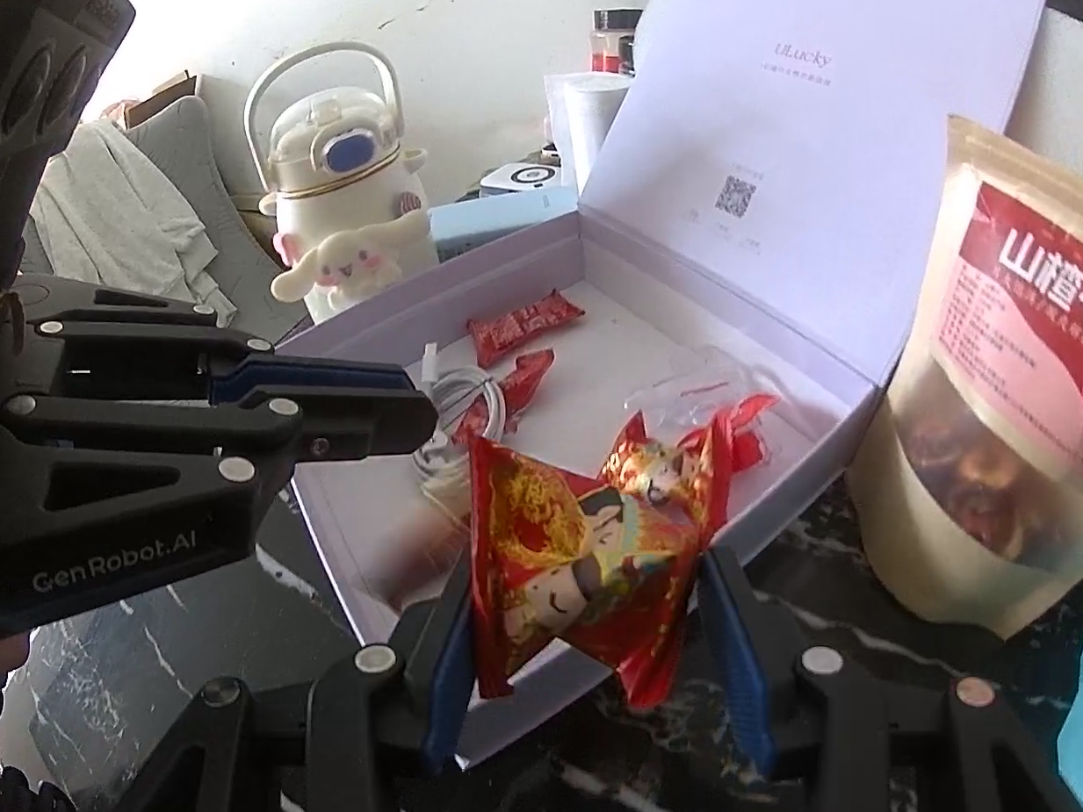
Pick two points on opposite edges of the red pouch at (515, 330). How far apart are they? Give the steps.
Physical size ≈ 6.9 cm
Edges: (474, 345), (580, 308)
Apparent size = √((580 - 474)² + (345 - 308)²) = 112 px
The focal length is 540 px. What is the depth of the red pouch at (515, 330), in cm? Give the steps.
Depth = focal length · physical size / apparent size = 540 · 6.9 / 112 = 33.3 cm
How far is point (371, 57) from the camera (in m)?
0.234
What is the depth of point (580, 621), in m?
0.099
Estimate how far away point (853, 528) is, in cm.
22.2
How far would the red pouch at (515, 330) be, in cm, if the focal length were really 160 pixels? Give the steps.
Depth = focal length · physical size / apparent size = 160 · 6.9 / 112 = 9.9 cm
